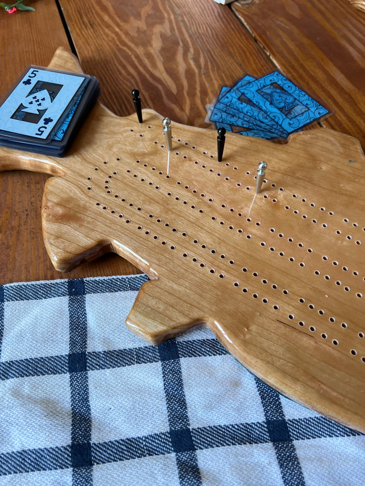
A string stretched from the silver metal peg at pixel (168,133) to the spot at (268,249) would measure 156 mm.
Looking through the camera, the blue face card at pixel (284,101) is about 658 mm away.
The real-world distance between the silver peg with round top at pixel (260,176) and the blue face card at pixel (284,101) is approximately 170 mm.
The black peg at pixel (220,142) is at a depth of 554 mm.
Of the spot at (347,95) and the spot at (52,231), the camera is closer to the spot at (52,231).
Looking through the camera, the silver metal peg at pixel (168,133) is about 565 mm away.
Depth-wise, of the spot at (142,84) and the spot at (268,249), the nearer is the spot at (268,249).
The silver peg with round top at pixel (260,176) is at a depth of 529 mm.
